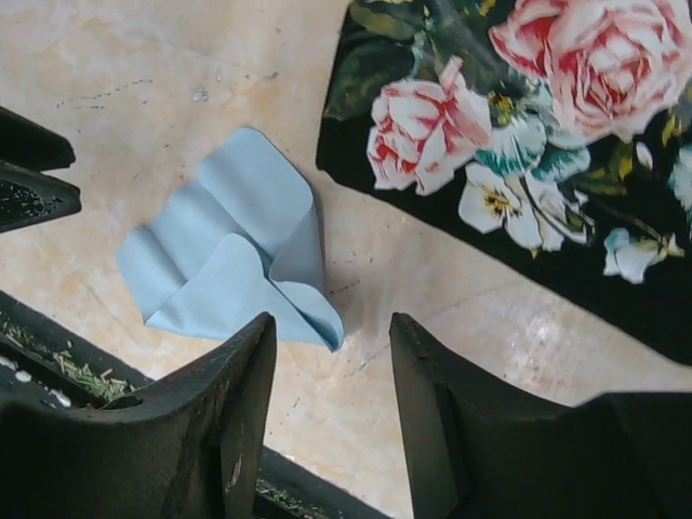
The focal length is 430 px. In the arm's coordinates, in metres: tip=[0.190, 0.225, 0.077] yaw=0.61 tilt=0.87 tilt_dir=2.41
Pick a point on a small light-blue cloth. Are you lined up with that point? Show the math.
Small light-blue cloth: pixel (231, 251)
Spot straight below the gripper: (371, 299)
Error right in the picture ≈ -0.077 m
Error up in the picture ≈ 0.023 m
Picture right, in the arm's axes = (cos(yaw), sin(yaw)) = (cos(0.61), sin(0.61)) = (0.820, 0.573)
Picture up, in the arm's axes = (-sin(yaw), cos(yaw)) = (-0.573, 0.820)
Move = error right × picture right + error up × picture up = -0.077 × (0.820, 0.573) + 0.023 × (-0.573, 0.820) = (-0.076, -0.025) m
Goal = tip + move = (0.190, 0.225) + (-0.076, -0.025) = (0.114, 0.200) m
Length of the move = √((-0.076)² + (-0.025)²) = 0.080 m
Lined up (within 0.02 m)? 0.080 ≥ 0.02, so no
